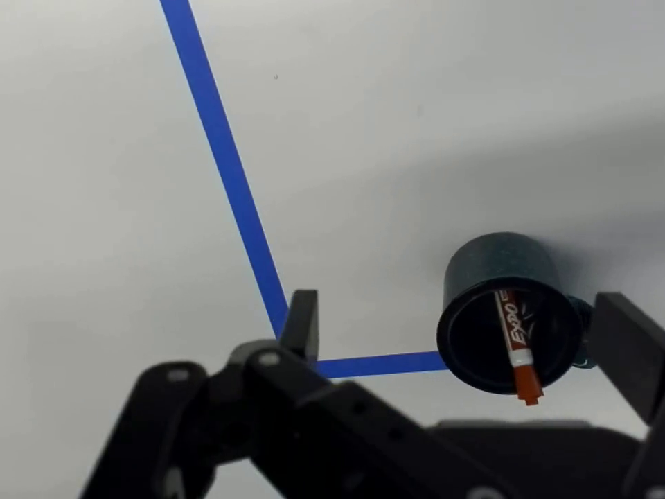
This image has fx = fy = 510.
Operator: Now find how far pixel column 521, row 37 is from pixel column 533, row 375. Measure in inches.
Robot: About 9.6 inches, straight-line.
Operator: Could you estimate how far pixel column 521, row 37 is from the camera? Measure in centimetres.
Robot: Depth: 35.6 centimetres.
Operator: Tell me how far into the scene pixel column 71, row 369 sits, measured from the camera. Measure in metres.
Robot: Approximately 0.620 metres.
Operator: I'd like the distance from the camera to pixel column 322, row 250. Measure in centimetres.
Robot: Close to 47.3 centimetres.
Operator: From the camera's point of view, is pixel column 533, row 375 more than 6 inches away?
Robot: Yes
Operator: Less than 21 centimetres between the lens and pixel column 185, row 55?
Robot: No
